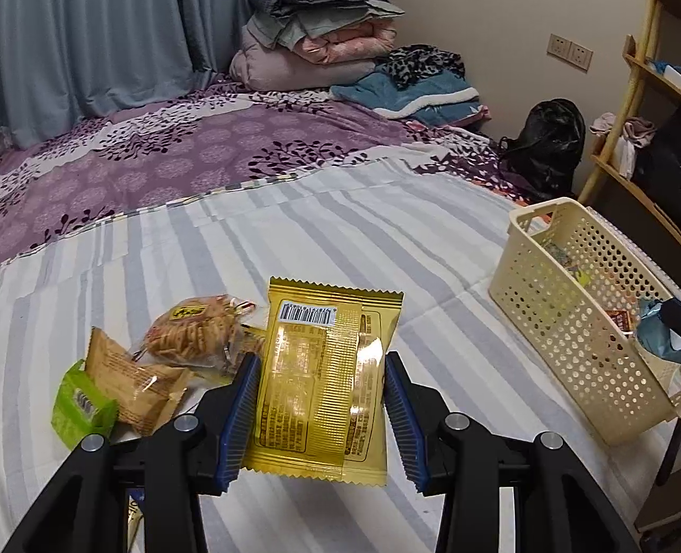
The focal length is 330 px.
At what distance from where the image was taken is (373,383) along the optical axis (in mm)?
111

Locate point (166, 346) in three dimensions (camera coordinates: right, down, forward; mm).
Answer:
(-144, 59, 240)

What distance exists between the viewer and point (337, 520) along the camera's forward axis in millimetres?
189

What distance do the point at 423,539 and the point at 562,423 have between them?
0.585 ft

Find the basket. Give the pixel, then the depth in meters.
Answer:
(583, 324), 0.243 meters

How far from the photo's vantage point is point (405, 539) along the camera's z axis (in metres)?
0.178

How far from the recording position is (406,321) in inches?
12.92

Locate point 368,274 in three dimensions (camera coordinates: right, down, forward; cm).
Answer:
(3.2, -0.2, 37.6)

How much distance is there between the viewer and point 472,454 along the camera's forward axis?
0.204 ft

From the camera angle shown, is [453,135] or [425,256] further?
[453,135]

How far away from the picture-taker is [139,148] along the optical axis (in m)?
0.730

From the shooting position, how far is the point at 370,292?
0.129 m

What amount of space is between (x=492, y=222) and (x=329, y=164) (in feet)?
1.357

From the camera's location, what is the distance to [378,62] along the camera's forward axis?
3.830 feet

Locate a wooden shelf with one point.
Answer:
(662, 217)

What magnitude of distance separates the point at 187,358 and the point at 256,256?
175mm

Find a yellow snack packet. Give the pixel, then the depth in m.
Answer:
(323, 382), 0.110 m

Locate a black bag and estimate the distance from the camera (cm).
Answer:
(545, 145), 78.2 cm

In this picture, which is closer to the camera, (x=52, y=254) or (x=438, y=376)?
(x=438, y=376)

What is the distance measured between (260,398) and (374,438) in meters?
0.043

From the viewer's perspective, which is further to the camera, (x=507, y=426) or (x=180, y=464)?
(x=507, y=426)
